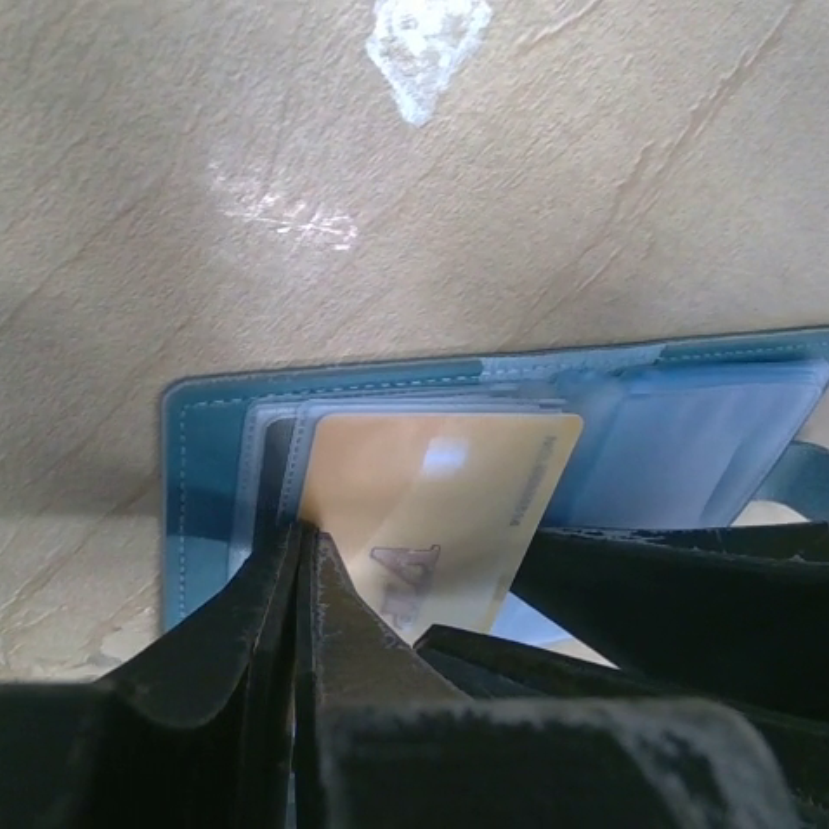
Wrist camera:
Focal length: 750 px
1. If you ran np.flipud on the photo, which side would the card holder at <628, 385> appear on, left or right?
right
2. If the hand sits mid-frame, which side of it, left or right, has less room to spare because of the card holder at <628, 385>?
right
